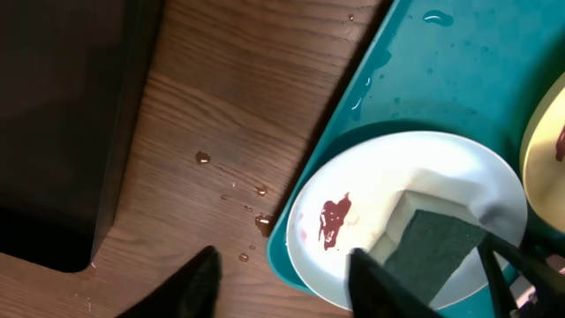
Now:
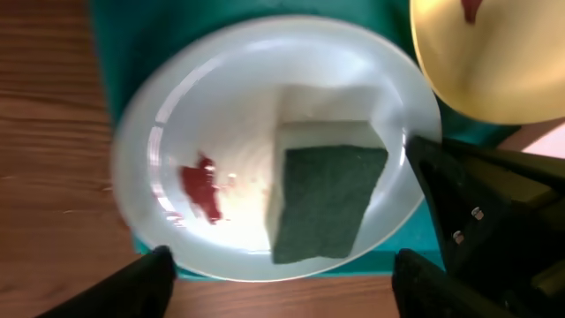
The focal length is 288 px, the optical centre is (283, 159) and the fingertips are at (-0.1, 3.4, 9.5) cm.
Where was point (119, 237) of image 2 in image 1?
[250, 229]
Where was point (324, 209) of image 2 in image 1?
[424, 260]
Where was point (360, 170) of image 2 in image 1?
[461, 238]
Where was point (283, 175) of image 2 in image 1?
[407, 226]
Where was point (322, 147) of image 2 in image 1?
[441, 214]
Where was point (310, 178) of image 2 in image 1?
[427, 233]
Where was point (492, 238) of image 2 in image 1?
out of view
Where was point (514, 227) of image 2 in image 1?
out of view
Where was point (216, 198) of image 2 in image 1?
[339, 230]
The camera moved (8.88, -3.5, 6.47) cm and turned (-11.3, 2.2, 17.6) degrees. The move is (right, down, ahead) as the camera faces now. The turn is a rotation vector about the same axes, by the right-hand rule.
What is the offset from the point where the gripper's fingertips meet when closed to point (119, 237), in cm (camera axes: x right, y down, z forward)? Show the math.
In image 1: (250, 229)
Lens distortion: small
Corrected for the turn = (250, 229) rotated by (11.3, -2.2, -17.6) degrees = (254, 180)
Shift in x = 254 - 119 = 135 px
Pixels from centre = 254 - 283 = -29 px
Depth = (focal length · move right - pixels from centre · move ahead) / shift = (288 · 8.88 - (-29) · 6.47) / 135 = (2557.44 - (-187.63)) / 135 = 2745.07 / 135 = 20.3 cm
Right of the camera = (x - centre x) · depth / focal length = (119 - 283) · 20.3 / 288 = -11.6 cm
Down from the camera = (y - centre y) · depth / focal length = (237 - 159) · 20.3 / 288 = 5.5 cm
Offset = (right, down, depth) - fingertips = (-11.6, 5.5, 20.3) - (-0.1, 3.4, 9.5) = (-11.5, 2.1, 10.8) cm
Between the fingers? no
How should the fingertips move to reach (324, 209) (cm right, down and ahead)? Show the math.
In image 1: (424, 260)
Lens distortion: small
Corrected for the turn = (424, 260) rotated by (11.3, -2.2, -17.6) degrees = (420, 157)
Shift in x = 420 - 324 = 96 px
Pixels from centre = 420 - 283 = 137 px
Depth = (focal length · move right - pixels from centre · move ahead) / shift = (288 · 8.88 - 137 · 6.47) / 96 = (2557.44 - 886.39) / 96 = 1671.05 / 96 = 17.4 cm
Right of the camera = (x - centre x) · depth / focal length = (324 - 283) · 17.4 / 288 = 2.5 cm
Down from the camera = (y - centre y) · depth / focal length = (209 - 159) · 17.4 / 288 = 3.0 cm
Offset = (right, down, depth) - fingertips = (2.5, 3.0, 17.4) - (-0.1, 3.4, 9.5) = (2.6, -0.4, 7.9) cm
Between the fingers? no
